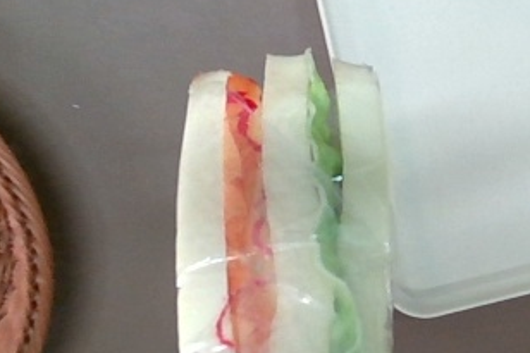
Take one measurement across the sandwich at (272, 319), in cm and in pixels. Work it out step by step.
Actual size ≈ 4.2 cm
Opposite edges: (178, 319), (391, 319)
Apparent size = 391 − 178 = 213 px
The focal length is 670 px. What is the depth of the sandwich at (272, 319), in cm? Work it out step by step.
Depth = focal length × actual size ÷ apparent size = 670 × 4.2 ÷ 213 = 13.2 cm
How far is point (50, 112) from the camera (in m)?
0.440
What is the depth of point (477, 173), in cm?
46.5
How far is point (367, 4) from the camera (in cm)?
43.7
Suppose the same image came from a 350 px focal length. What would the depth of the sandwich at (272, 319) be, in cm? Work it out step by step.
Depth = focal length × actual size ÷ apparent size = 350 × 4.2 ÷ 213 = 6.9 cm
